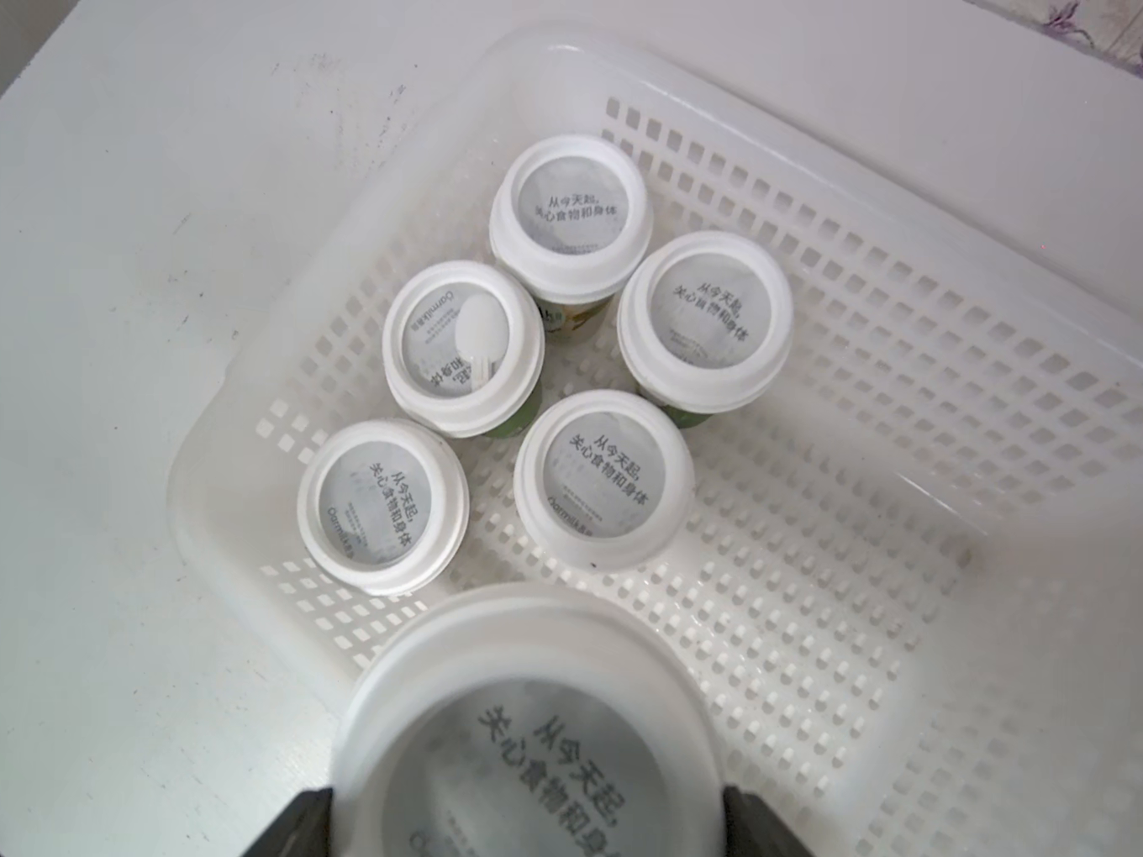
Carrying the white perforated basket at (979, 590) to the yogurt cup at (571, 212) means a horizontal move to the left in the frame.
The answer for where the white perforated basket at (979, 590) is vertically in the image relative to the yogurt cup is down.
